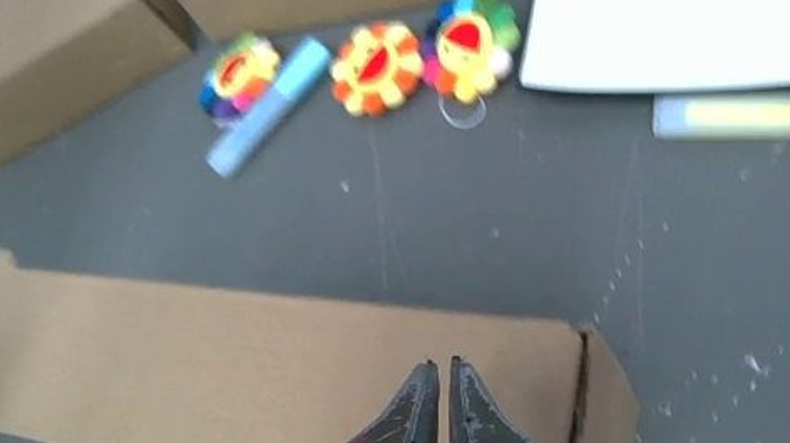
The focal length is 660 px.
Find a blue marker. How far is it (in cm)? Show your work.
Position in the image: (310, 62)
Endpoints: (216, 169), (323, 45)
Span in the image = √((323 - 216)² + (169 - 45)²) = 164 px
True span ≈ 11.6 cm
Depth = focal length · true span / span in the image = 660 · 11.6 / 164 = 46.7 cm
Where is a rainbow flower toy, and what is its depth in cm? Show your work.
Position in the image: (238, 79)
Endpoints: (205, 112), (272, 45)
Span in the image = √((272 - 205)² + (112 - 45)²) = 95 px
True span ≈ 7.0 cm
Depth = focal length · true span / span in the image = 660 · 7.0 / 95 = 48.6 cm
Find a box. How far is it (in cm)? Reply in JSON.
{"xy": [52, 14], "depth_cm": 49.9}
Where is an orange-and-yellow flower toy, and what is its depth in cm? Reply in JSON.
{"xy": [377, 71], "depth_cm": 43.7}
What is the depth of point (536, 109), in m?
0.41
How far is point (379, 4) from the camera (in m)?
0.47
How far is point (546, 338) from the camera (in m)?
0.18
